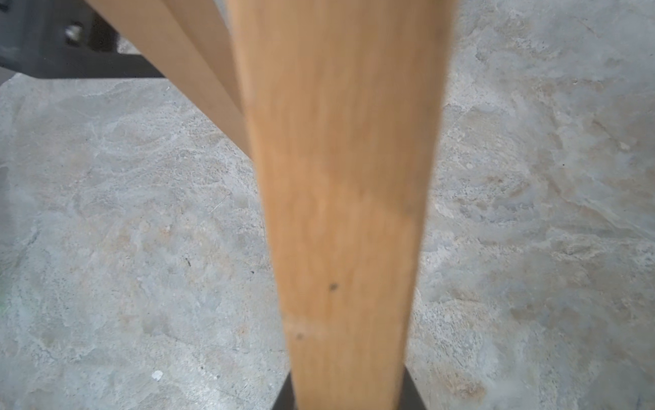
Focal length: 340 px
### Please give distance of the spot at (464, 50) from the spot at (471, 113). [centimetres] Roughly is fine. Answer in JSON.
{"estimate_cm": 7}

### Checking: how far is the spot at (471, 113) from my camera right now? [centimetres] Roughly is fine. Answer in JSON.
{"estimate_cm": 30}

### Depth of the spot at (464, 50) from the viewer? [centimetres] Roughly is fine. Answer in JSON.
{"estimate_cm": 33}

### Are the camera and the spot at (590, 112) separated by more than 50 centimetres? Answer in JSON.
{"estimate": false}

